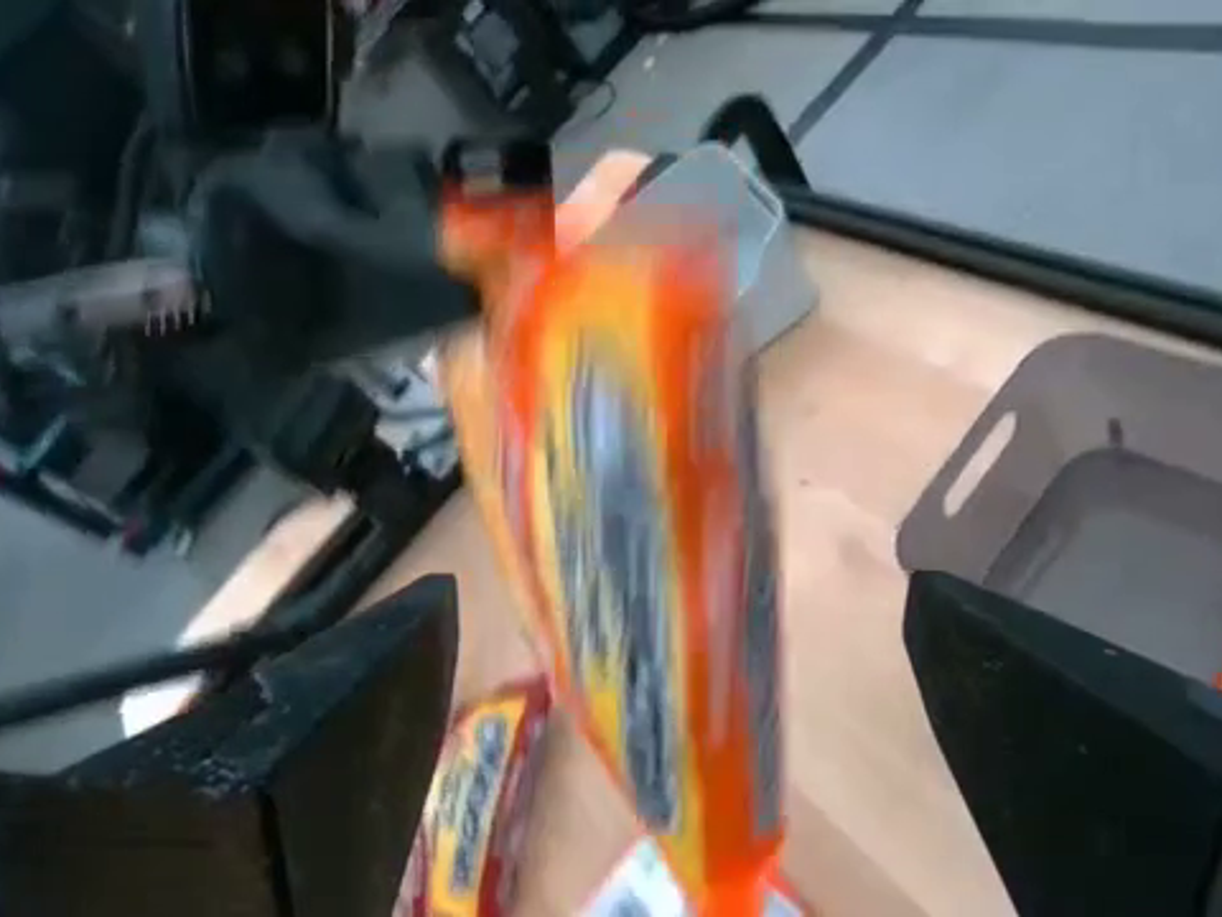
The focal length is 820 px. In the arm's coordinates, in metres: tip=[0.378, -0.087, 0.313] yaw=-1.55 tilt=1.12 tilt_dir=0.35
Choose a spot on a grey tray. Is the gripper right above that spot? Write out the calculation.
Grey tray: at (1108, 520)
Going straight down, the gripper lands at: (744, 659)
Gap right in the image ≈ 0.066 m
Gap up in the image ≈ 0.168 m
Image right, in the arm's axes = (cos(yaw), sin(yaw)) = (cos(-1.55), sin(-1.55)) = (0.021, -1.000)
Image up, in the arm's axes = (-sin(yaw), cos(yaw)) = (1.000, 0.021)
Move = gap right × image right + gap up × image up = 0.066 × (0.021, -1.000) + 0.168 × (1.000, 0.021) = (0.169, -0.062) m
Goal = tip + move = (0.378, -0.087) + (0.169, -0.062) = (0.547, -0.149) m
Distance to move = √(0.169² + (-0.062)²) = 0.180 m
Lined up (within 0.02 m)? 0.180 ≥ 0.02, so no
